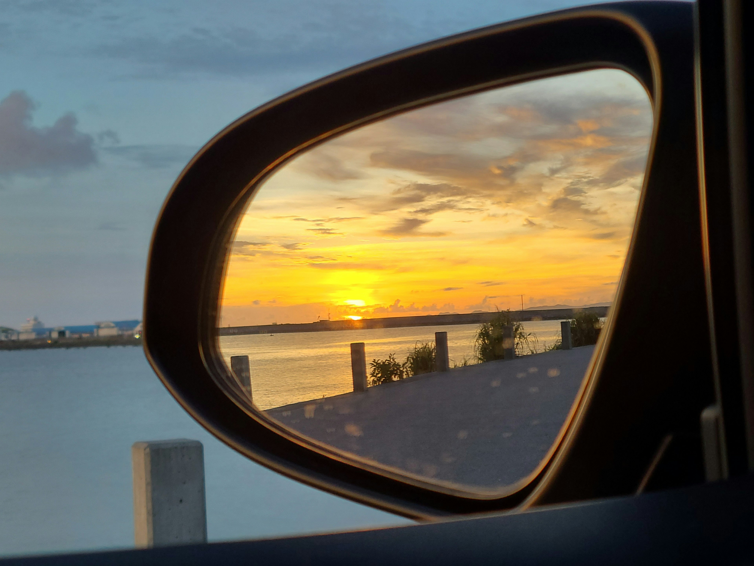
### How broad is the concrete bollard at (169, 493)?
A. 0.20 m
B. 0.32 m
A. 0.20 m

